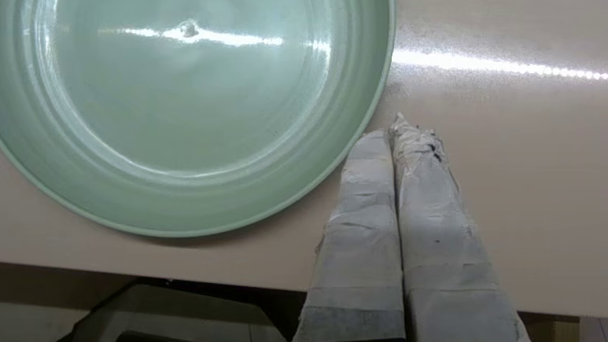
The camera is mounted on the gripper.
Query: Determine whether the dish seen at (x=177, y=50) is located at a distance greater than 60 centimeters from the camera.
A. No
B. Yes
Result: A
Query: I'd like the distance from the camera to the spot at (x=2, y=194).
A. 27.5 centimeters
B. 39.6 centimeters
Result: A
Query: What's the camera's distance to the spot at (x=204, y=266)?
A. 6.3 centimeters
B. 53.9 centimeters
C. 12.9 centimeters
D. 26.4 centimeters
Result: D
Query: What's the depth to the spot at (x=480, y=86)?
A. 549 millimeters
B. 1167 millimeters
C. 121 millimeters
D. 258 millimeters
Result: D
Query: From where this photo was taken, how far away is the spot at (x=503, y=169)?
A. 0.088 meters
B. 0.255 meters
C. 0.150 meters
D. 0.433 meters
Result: B
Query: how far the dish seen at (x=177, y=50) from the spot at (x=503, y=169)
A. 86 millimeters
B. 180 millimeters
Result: B
